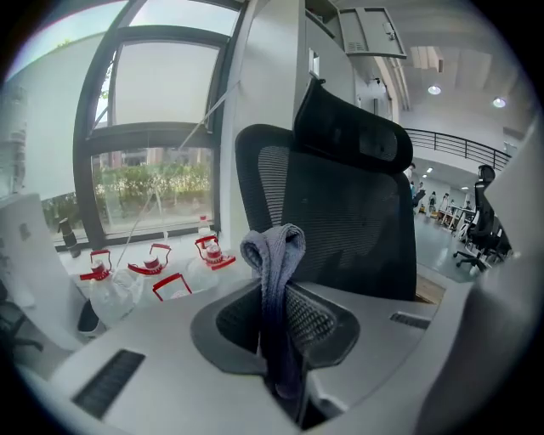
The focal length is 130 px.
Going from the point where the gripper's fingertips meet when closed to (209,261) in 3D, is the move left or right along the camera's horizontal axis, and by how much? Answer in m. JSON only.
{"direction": "left", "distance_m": 0.264}

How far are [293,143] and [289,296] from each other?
230 millimetres

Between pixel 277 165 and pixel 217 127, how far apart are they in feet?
2.583

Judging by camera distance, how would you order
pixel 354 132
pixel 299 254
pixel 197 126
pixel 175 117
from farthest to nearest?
pixel 175 117, pixel 197 126, pixel 354 132, pixel 299 254

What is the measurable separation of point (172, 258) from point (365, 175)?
34.26 inches

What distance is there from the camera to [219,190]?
0.856 m

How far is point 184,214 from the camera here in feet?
2.843

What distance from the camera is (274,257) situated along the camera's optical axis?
0.091m

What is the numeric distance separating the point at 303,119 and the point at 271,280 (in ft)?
0.740

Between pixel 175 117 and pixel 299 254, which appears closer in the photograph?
pixel 299 254

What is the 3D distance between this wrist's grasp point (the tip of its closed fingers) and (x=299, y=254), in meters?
0.030

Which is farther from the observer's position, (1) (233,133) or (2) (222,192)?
(2) (222,192)

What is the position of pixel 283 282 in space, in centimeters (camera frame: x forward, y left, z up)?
(8.8, -0.9, -4.9)

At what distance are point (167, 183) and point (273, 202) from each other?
906 millimetres

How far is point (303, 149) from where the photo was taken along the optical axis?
0.220 meters

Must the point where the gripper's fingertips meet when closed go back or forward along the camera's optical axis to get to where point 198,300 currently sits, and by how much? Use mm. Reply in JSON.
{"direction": "back", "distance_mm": 49}

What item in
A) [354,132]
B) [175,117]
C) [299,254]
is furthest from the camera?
[175,117]

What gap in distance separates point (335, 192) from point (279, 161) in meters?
0.134

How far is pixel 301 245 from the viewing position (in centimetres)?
10.0

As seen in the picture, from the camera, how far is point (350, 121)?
0.213 metres

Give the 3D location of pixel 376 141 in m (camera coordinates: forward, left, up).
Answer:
(0.240, -0.259, 0.183)

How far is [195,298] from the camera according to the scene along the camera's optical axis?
2.45 inches

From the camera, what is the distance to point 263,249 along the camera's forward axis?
93mm

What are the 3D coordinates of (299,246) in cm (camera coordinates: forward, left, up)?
(9.9, -2.3, -2.5)

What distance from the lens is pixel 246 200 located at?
204mm

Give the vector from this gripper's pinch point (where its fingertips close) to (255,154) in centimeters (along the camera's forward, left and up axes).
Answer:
(9.8, 3.4, 15.9)

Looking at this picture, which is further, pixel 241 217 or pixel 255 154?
pixel 241 217
